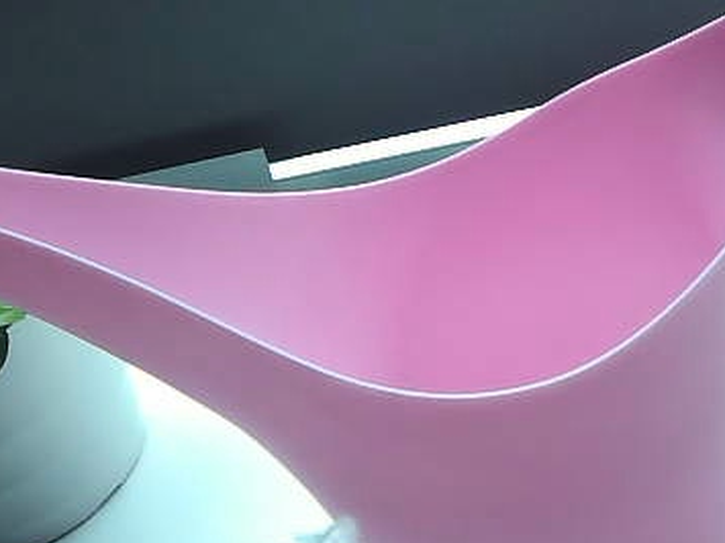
the spot at column 482, row 60 depth (from camera) (centimetres) = 66.4
measured depth of the spot at column 617, row 241 (centimetres) = 30.3
farther object (the spot at column 482, row 76 | the spot at column 668, row 201) = spot at column 482, row 76
the spot at column 358, row 450 camera distance (centimetres) = 22.4
distance from camera to the spot at column 613, row 203 (centimetres) = 30.2
the spot at column 613, row 203 to the spot at column 482, row 60 straight line (centimetres) = 38.6
Euclidean distance the spot at column 382, row 39 to the spot at column 482, row 76 (centimetres) = 7.8
